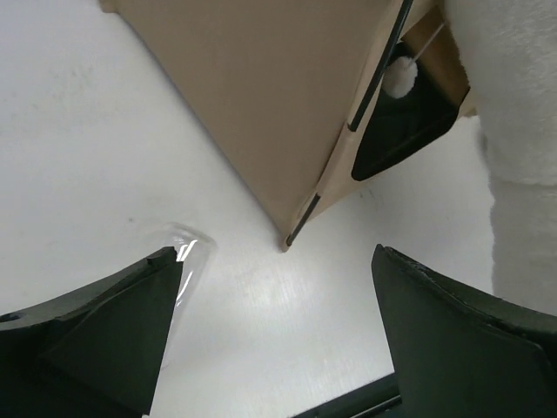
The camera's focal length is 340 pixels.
The spot at column 467, row 129 sits deeper in the scene than the spot at column 47, row 221, by one hundred seventy-nine millimetres.
From the camera's viewpoint, the closer of the spot at column 493, row 320 and the spot at column 447, row 152 is the spot at column 493, row 320.
As far as I can tell, the spot at column 419, row 386 is one hundred millimetres from the camera.
Relative to the camera, the spot at column 74, row 266 sits at a depth of three hundred seventy-four millimetres.
Measured in 3D, the distance from the spot at column 447, row 152 to the spot at column 74, row 266 is five hundred forty-four millimetres.
A string stretched from the spot at column 467, row 129 to the spot at column 319, row 182 would measure three hundred eighty-seven millimetres.
The spot at column 493, row 320 and the spot at column 47, row 221 sit about four hundred twenty-nine millimetres from each other.
